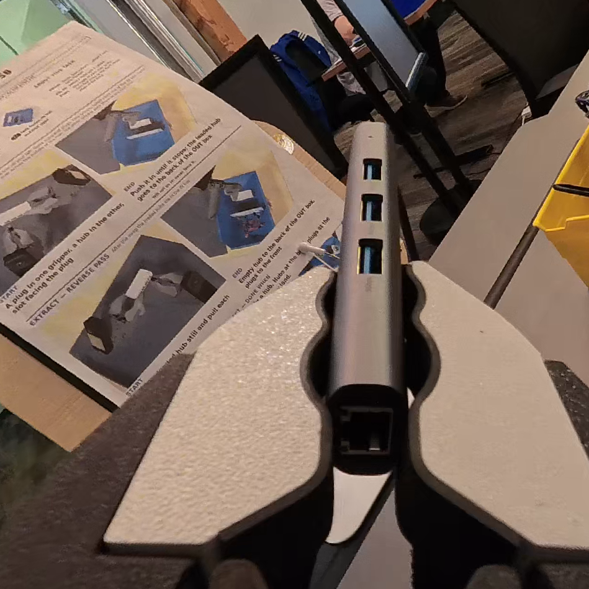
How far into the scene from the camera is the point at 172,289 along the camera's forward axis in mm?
453

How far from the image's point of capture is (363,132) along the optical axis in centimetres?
15.7

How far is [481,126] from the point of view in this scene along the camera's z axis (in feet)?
9.622

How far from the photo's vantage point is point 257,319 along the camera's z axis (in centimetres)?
10.6

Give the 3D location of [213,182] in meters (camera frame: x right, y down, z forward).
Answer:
(-0.070, -0.105, 0.489)

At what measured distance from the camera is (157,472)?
0.075 metres

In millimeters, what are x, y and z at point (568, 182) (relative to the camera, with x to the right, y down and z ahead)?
(286, -116, 482)

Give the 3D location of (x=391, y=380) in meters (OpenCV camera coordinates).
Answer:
(0.017, 0.015, 0.085)

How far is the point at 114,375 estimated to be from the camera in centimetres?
42.4

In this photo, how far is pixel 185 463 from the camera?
0.076m

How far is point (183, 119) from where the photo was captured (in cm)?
50.8

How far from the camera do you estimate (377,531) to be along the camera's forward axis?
459mm
